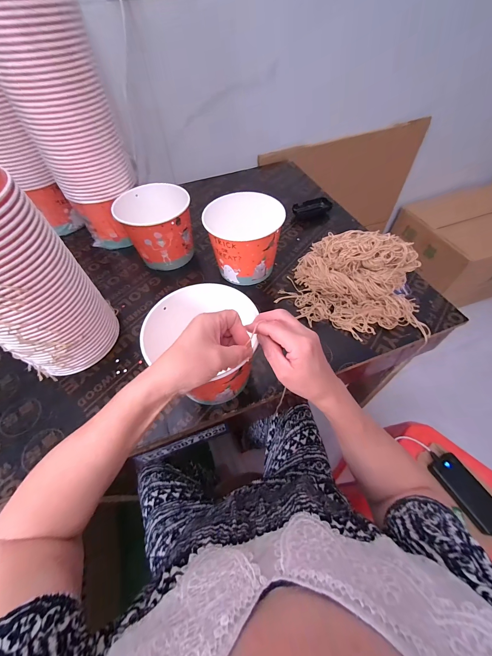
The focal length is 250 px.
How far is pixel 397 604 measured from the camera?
0.624 feet

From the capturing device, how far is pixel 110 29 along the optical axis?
57.9cm

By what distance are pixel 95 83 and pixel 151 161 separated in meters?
0.345

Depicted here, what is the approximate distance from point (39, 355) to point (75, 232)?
498mm

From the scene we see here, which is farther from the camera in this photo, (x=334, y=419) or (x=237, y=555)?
(x=334, y=419)

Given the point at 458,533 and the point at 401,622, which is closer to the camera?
the point at 401,622

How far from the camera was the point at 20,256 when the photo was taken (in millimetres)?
314

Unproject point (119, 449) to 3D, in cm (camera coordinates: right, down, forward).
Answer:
(-13.5, 12.9, 26.7)

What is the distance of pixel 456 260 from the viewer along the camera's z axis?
3.858ft

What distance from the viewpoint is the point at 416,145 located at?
1093mm

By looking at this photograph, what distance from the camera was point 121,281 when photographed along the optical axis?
0.618 meters

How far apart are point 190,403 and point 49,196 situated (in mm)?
654

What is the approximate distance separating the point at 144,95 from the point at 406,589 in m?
1.067

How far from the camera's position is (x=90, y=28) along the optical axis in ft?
1.875

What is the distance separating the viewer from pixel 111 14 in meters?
0.561

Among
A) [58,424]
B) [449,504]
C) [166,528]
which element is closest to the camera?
[58,424]

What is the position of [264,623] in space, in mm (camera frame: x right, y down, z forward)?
(13, 216, 184)

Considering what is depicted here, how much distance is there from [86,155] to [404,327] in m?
0.738

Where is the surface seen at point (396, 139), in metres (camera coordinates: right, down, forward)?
(0.645, -0.812, 1.101)

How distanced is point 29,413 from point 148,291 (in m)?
0.317

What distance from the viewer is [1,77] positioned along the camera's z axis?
0.424 metres

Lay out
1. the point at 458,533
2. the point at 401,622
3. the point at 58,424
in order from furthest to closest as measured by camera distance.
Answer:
1. the point at 58,424
2. the point at 458,533
3. the point at 401,622

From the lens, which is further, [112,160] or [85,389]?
[112,160]
